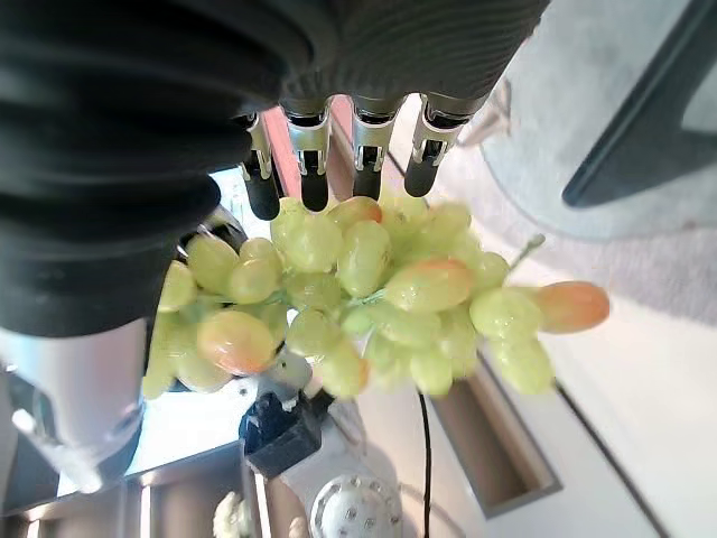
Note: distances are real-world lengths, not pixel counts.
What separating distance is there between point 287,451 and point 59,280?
0.172m

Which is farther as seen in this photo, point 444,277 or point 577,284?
point 444,277

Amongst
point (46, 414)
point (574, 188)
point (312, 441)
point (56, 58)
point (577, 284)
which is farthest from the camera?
point (574, 188)

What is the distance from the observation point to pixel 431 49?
68mm

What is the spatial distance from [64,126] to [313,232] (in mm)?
104

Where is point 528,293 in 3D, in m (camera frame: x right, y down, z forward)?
(0.051, 0.001, 0.097)

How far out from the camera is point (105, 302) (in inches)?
1.99

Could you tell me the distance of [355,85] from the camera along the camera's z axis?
0.081 meters

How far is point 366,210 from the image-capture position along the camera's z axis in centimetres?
15.0

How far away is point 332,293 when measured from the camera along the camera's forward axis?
14.8cm

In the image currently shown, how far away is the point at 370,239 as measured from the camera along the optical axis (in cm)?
13.7

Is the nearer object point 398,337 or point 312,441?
point 398,337

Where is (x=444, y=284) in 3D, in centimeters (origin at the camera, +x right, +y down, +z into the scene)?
(3.6, -0.1, 12.6)

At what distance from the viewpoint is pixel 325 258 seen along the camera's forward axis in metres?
0.141

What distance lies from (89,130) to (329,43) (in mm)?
41

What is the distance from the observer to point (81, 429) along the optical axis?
0.201 ft

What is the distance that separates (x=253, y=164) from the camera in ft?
0.507

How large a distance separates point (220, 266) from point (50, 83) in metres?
0.103

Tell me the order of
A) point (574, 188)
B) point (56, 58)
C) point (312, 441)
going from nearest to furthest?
point (56, 58) → point (312, 441) → point (574, 188)

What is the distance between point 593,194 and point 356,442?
2.160 feet

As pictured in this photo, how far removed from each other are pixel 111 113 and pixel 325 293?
11.1cm

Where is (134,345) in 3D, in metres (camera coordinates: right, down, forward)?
(-0.035, 0.010, 0.061)
